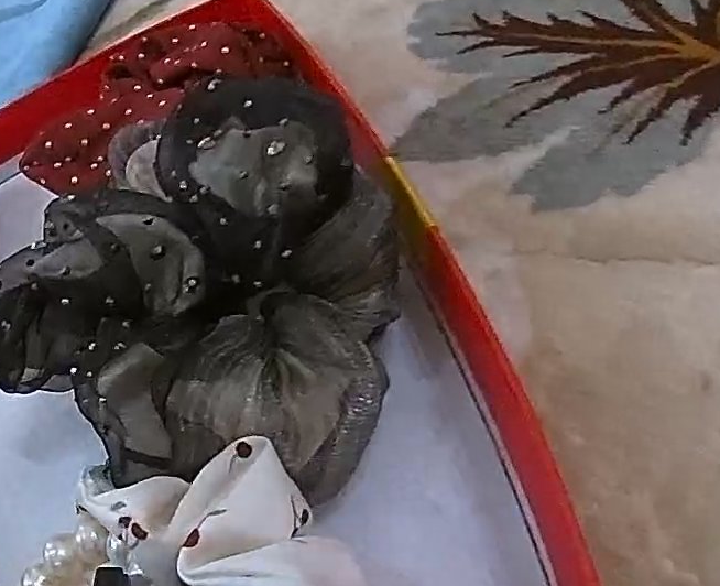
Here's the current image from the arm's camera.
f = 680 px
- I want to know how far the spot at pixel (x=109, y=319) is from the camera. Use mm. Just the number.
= 122
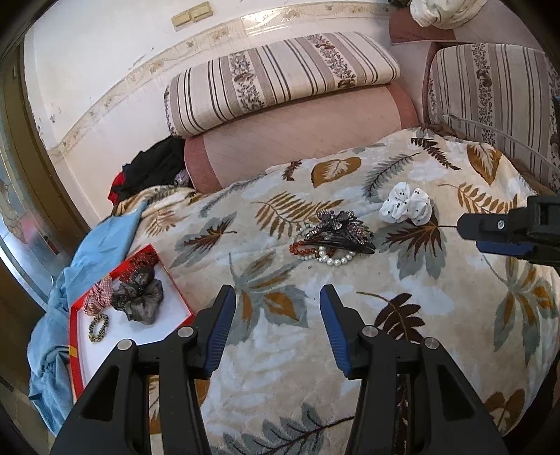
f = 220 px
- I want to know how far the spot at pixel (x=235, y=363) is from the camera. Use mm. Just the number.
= 202
